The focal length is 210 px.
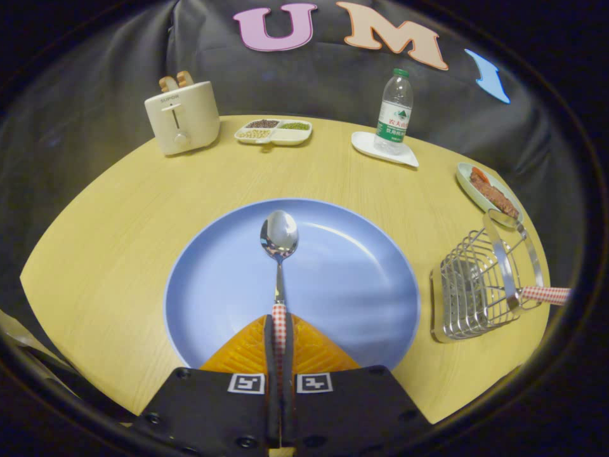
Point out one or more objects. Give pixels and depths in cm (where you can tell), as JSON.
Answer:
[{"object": "blue plate", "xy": [354, 285], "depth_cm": 18.1}, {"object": "white coaster", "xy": [382, 149], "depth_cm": 38.7}, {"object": "wire cutlery holder", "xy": [467, 298]}, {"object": "pale dish", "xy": [490, 190]}, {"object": "spoon", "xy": [280, 236], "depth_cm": 20.7}, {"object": "fork", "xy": [546, 296]}]

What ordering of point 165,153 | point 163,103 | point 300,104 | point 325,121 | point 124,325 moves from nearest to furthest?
point 124,325 → point 163,103 → point 165,153 → point 325,121 → point 300,104

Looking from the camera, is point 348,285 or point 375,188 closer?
point 348,285

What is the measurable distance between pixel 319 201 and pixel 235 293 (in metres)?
0.14

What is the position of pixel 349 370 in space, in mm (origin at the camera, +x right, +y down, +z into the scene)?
(21, 67, 65)

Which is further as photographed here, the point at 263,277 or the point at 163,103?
the point at 163,103

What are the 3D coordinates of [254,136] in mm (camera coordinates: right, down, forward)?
(-97, -218, 377)

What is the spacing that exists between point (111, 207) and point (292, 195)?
331mm

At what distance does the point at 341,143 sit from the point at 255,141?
179 mm

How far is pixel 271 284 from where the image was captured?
17.8 cm

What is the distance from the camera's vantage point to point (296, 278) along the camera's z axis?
0.607 ft

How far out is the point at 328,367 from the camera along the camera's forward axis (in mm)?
77

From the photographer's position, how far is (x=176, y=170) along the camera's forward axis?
31.9cm

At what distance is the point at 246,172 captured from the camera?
312mm

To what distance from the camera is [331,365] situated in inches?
3.08

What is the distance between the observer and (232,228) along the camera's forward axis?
205 mm

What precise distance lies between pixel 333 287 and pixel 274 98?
699 mm

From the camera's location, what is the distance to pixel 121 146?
1.731ft
